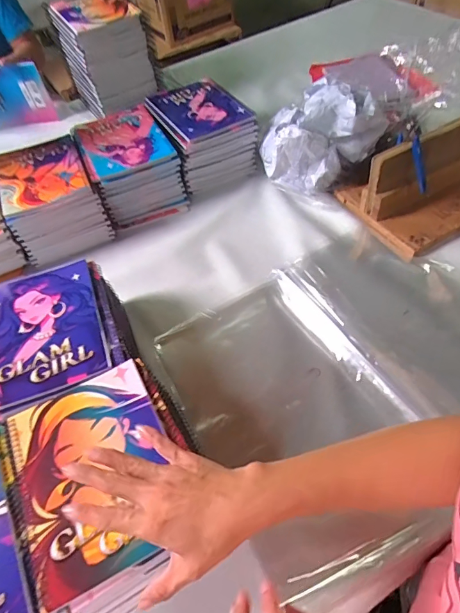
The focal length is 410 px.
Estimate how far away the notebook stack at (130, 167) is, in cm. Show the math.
Opposite edges: (112, 114), (153, 220)
True size ≈ 22.3 cm
Size in pixels = √((153 − 112)² + (220 − 114)²) = 114 px
Depth = focal length × true size ÷ size in pixels = 410 × 22.3 ÷ 114 = 80.2 cm
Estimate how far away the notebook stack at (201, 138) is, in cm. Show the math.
Opposite edges: (187, 84), (236, 183)
True size ≈ 22.9 cm
Size in pixels = √((236 − 187)² + (183 − 84)²) = 110 px
Depth = focal length × true size ÷ size in pixels = 410 × 22.9 ÷ 110 = 85.4 cm
